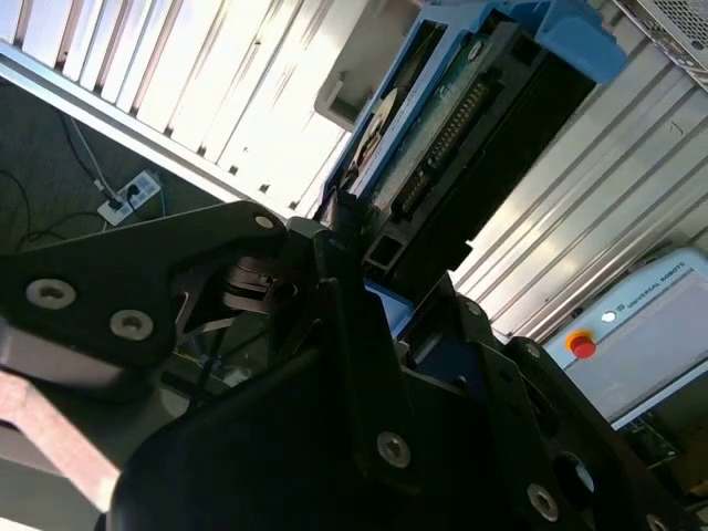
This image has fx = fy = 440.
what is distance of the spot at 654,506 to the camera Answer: 86 millimetres
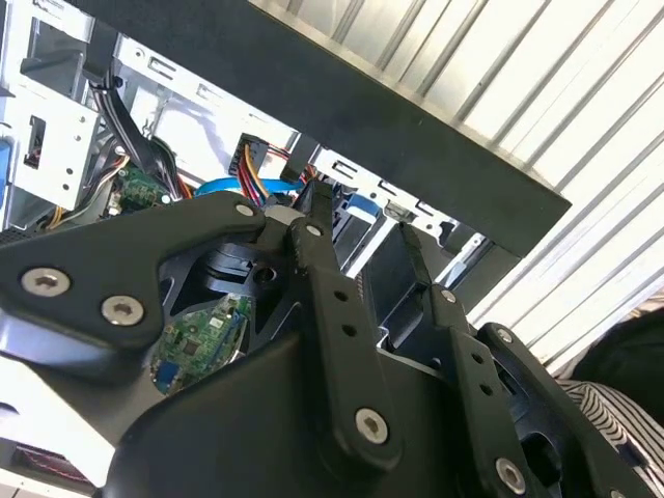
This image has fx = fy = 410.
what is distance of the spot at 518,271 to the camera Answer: 427 millimetres
